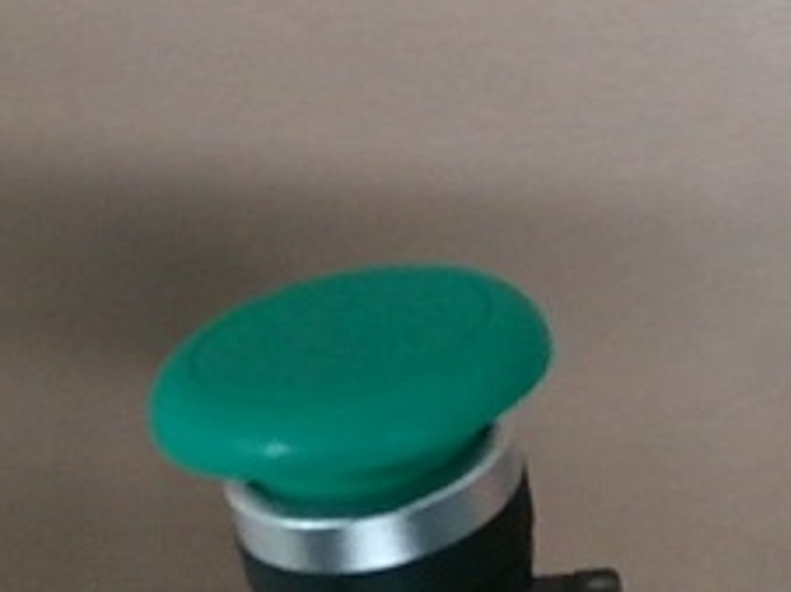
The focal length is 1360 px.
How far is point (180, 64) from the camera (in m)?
0.23
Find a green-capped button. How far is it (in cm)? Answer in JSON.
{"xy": [334, 394], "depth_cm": 11.8}
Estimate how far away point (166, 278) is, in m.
0.23
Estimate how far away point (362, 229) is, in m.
0.23
